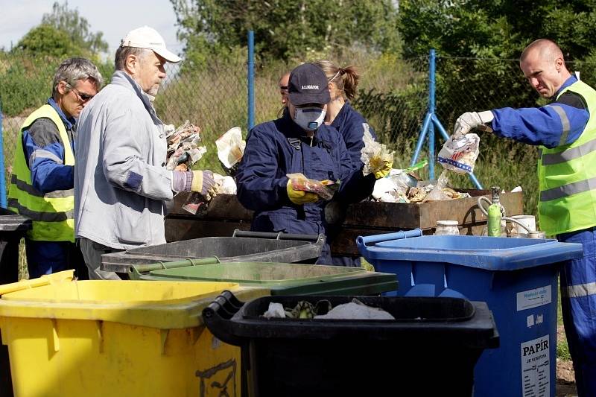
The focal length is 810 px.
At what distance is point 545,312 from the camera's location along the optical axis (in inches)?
135

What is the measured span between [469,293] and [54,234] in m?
2.62

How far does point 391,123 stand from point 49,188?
6.11 meters

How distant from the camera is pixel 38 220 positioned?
4777mm

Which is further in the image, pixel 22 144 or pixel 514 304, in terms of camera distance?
pixel 22 144

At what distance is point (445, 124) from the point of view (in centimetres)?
1041

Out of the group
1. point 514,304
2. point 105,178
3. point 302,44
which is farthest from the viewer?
point 302,44

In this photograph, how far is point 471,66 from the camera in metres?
10.5

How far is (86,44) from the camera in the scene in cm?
6862

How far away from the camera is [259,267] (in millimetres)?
3482

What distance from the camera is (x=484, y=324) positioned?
214 centimetres

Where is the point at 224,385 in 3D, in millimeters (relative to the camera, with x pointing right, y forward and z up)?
(-244, 2695, -622)

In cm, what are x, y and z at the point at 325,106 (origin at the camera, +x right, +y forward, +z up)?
(15, 438, 50)

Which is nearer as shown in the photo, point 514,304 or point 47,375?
point 47,375

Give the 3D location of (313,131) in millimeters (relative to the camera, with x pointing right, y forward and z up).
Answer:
(83, 4430, 366)

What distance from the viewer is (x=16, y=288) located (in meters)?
2.96

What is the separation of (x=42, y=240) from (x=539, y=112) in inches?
114

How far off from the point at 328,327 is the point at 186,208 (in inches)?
146

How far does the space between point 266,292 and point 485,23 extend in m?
8.61

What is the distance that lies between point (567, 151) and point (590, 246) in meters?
0.53

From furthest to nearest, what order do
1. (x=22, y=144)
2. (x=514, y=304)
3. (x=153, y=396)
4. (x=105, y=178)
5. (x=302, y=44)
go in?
(x=302, y=44) → (x=22, y=144) → (x=105, y=178) → (x=514, y=304) → (x=153, y=396)

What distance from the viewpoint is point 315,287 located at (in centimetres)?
297

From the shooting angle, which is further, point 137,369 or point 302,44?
point 302,44
